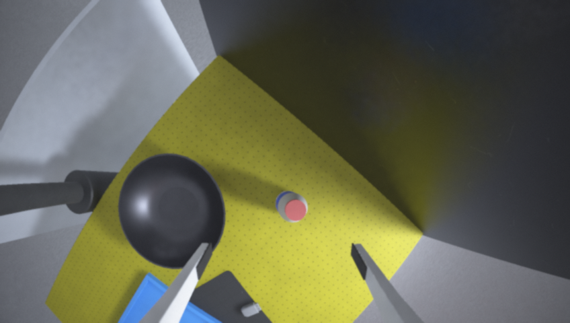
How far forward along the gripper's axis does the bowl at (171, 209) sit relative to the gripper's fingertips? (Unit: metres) ~0.290 m.
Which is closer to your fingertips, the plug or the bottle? The bottle.
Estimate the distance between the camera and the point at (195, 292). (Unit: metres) ~0.437 m.
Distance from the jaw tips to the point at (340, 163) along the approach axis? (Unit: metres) ~0.339 m.
